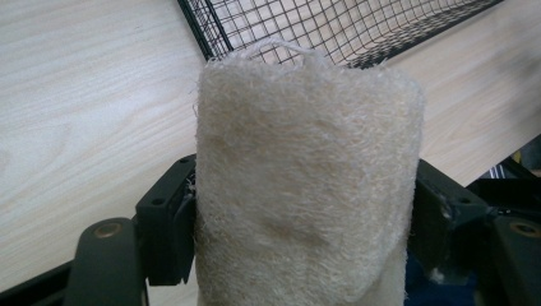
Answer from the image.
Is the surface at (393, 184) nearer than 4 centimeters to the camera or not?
no
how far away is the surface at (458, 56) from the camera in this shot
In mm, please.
approx. 333 millimeters
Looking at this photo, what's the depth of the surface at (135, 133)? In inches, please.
approx. 8.7 inches
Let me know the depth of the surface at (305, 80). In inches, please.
approx. 2.3 inches
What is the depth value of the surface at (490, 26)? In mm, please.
approx. 346 millimeters
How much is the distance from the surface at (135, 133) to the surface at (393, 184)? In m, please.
approx. 0.207 meters
